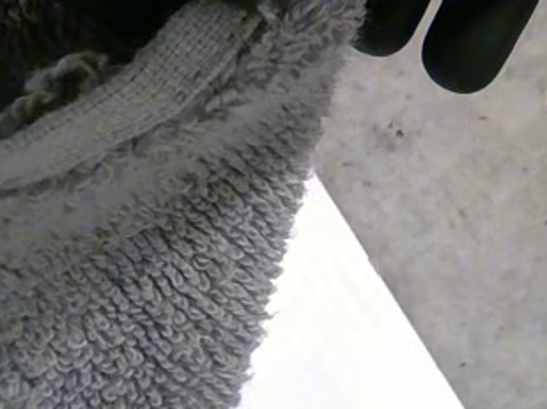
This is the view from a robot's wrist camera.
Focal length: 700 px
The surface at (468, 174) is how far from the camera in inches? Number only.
21.2
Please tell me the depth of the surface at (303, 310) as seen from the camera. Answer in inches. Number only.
17.0
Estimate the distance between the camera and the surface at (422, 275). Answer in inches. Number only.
22.4
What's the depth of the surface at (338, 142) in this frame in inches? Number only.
22.5
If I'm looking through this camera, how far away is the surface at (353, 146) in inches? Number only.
22.4
